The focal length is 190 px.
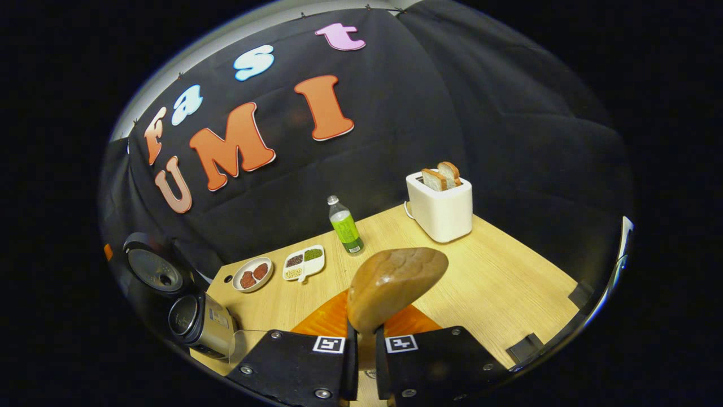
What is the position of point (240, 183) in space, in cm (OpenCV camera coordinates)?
(-50.3, -11.0, 61.5)

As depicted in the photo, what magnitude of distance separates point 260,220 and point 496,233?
2.868ft

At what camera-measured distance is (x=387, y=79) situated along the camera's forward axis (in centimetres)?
55.1

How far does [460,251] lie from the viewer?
40.5cm

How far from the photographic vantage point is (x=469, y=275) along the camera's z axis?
0.326m

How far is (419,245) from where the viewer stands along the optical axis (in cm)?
49.1

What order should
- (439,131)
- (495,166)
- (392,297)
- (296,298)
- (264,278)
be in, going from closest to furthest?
(392,297) < (296,298) < (264,278) < (495,166) < (439,131)

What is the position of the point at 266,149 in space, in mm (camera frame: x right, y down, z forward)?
(-367, -250, 583)

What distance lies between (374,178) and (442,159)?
1.109 feet

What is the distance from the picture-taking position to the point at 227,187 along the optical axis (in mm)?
607

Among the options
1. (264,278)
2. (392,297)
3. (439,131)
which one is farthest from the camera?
(439,131)

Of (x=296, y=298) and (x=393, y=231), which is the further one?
(x=393, y=231)

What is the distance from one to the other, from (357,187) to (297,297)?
20.01 inches

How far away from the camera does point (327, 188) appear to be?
0.706 meters

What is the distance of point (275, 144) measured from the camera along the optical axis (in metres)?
0.584

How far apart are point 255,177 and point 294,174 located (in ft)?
0.539

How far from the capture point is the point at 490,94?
0.429 m

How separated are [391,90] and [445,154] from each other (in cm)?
40.2

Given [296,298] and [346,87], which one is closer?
[296,298]

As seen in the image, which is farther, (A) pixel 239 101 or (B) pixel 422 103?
(B) pixel 422 103

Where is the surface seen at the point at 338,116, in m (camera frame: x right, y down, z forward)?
(-0.093, -0.382, 0.589)

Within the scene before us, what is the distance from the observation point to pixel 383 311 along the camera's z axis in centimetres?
7.4

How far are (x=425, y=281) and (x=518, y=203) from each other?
30.84 inches
